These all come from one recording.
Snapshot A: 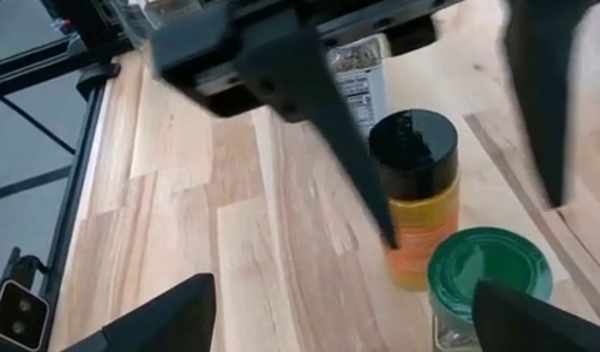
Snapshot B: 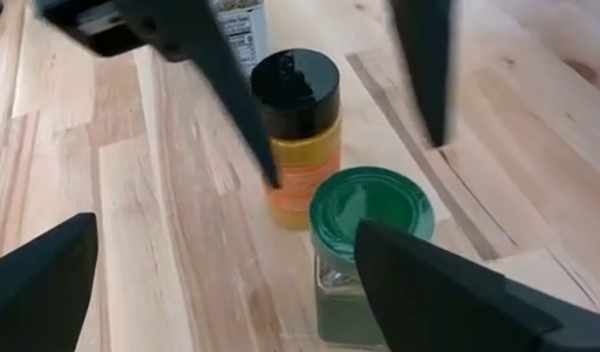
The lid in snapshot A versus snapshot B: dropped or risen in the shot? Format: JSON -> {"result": "dropped"}
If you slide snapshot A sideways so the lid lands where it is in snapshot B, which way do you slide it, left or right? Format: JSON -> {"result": "left"}
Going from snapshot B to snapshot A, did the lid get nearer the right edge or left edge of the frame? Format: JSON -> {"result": "right edge"}
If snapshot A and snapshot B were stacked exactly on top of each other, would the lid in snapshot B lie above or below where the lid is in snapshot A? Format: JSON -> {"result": "above"}
